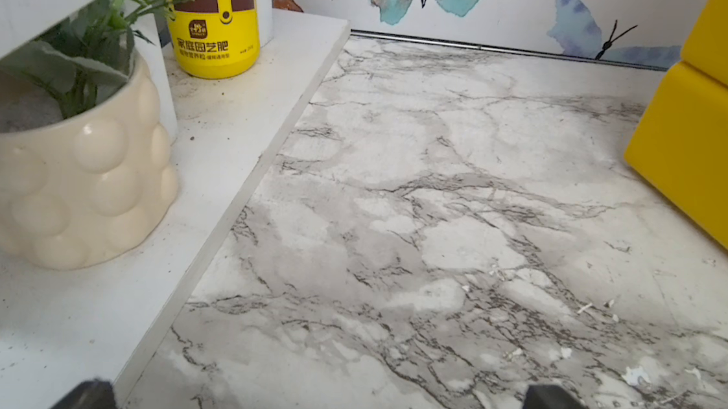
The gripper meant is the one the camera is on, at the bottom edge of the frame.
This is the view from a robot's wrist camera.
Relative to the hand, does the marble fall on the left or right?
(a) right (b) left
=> (a) right
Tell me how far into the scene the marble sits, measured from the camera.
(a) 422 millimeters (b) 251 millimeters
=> (b) 251 millimeters
